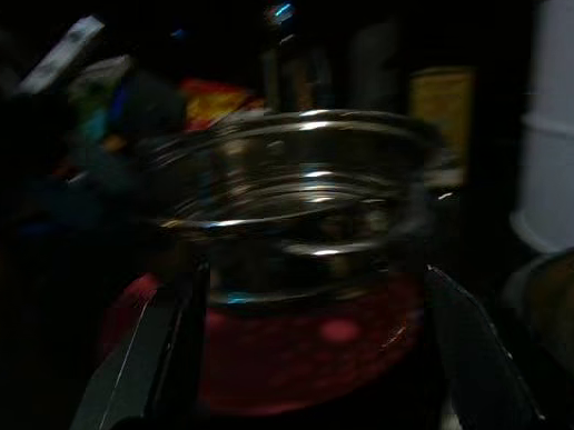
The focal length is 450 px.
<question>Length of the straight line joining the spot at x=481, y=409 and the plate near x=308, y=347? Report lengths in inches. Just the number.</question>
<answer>6.3</answer>
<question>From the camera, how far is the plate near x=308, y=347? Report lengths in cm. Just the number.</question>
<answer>23.5</answer>
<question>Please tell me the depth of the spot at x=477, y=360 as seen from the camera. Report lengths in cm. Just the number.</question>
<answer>8.4</answer>
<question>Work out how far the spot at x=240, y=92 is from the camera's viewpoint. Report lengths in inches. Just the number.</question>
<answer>32.7</answer>
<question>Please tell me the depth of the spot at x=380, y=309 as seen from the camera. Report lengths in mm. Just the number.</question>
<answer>251</answer>
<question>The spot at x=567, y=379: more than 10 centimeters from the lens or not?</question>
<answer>no</answer>
